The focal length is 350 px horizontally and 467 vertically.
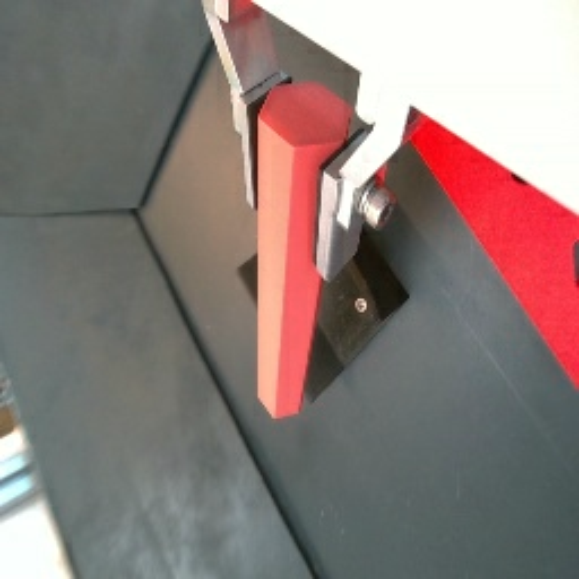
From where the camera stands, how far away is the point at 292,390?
0.720 feet

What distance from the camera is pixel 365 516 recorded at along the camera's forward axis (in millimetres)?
341

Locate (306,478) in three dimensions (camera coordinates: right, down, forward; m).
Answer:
(0.025, 0.151, 0.375)

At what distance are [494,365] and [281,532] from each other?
253mm

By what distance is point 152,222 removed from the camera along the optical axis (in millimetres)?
469

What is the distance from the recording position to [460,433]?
28.4 centimetres

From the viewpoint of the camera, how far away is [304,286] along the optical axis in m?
0.15

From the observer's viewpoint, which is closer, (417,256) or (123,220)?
(417,256)

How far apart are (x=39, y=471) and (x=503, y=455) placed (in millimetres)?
464

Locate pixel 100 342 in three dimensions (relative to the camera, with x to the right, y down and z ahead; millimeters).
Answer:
(-225, 49, 432)

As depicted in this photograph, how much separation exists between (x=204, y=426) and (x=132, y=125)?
0.28 meters

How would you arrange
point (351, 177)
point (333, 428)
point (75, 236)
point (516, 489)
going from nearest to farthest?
1. point (351, 177)
2. point (516, 489)
3. point (333, 428)
4. point (75, 236)

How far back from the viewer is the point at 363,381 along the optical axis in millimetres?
326

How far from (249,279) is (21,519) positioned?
0.37 metres

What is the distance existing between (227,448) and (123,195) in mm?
281

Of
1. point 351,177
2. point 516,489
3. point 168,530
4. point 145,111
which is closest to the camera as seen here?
point 351,177

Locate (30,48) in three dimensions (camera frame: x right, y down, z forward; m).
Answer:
(-0.274, -0.196, 0.379)

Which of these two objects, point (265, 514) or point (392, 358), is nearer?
point (392, 358)

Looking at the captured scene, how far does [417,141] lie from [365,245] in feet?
0.26

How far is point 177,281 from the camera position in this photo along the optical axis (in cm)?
45.5

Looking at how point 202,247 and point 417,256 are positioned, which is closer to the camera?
point 417,256

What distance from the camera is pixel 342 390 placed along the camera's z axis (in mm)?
339

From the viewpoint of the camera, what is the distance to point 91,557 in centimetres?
37.1
